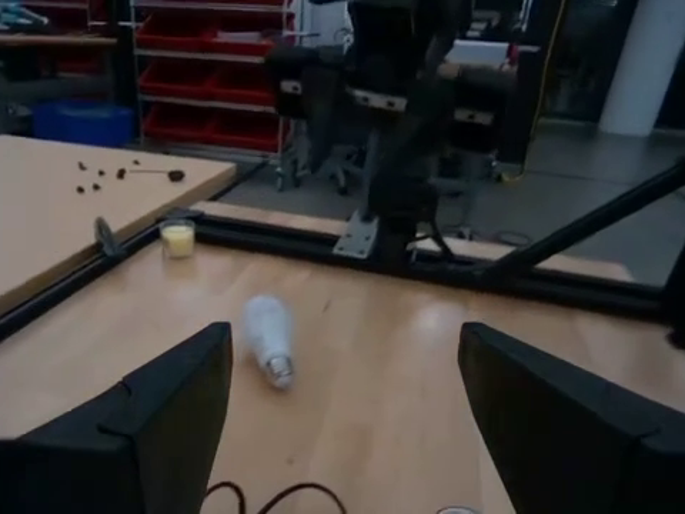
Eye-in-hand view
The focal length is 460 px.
<question>So how far away from us is the bulb at (267, 334) in this picture in cm? Use a full sentence.</question>
<answer>The z-distance from the camera to the bulb at (267, 334) is 45.3 centimeters.</answer>
<question>the spot at pixel (614, 50) or the spot at pixel (167, 163) nearer to camera
Use a full sentence.</question>
<answer>Looking at the spot at pixel (614, 50) and the spot at pixel (167, 163), the camera sits closer to the spot at pixel (167, 163).</answer>
<question>Which has the larger depth value, the spot at pixel (330, 427) or the spot at pixel (558, 456)? Use a full sentence.</question>
<answer>Ranking the spot at pixel (330, 427) and the spot at pixel (558, 456) by depth, the farther comes out as the spot at pixel (330, 427).</answer>
<question>I want to know how far the spot at pixel (44, 104) is from the camera. Measure in cm. Use a full sentence.</question>
<answer>The range from the camera to the spot at pixel (44, 104) is 288.5 centimeters.</answer>
<question>How far away does the spot at pixel (93, 414) sit from the point where this was shot in cm? Use a full sentence.</question>
<answer>The camera depth at the spot at pixel (93, 414) is 6.0 centimeters.</answer>
